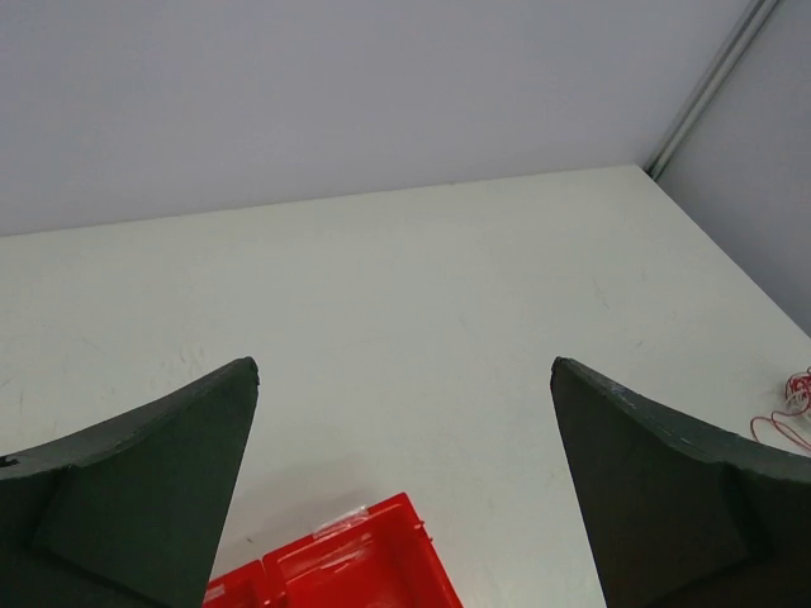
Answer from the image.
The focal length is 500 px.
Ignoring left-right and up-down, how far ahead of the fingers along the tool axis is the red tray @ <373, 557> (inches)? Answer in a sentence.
The axial distance from the jaws to the red tray @ <373, 557> is 1.1 in.

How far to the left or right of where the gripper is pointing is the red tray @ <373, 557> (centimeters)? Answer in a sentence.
With respect to the gripper tips, the lateral displacement of the red tray @ <373, 557> is 3.0 cm left.

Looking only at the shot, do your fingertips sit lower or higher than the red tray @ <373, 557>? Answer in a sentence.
In the shot, the fingertips appear higher than the red tray @ <373, 557>.

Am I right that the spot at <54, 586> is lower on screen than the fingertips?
Yes.

